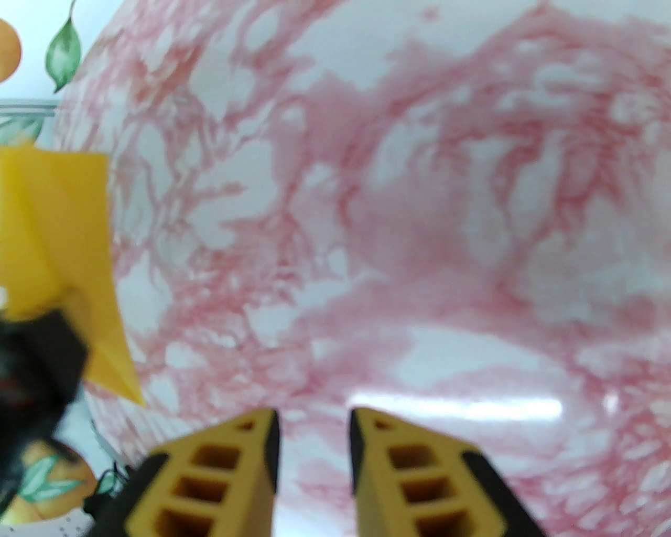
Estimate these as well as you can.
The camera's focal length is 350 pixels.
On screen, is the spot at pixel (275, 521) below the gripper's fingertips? yes
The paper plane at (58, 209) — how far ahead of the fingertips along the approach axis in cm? 10
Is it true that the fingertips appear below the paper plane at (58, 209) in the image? yes
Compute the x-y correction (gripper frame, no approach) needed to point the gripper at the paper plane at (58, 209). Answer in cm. 16 left and 3 up
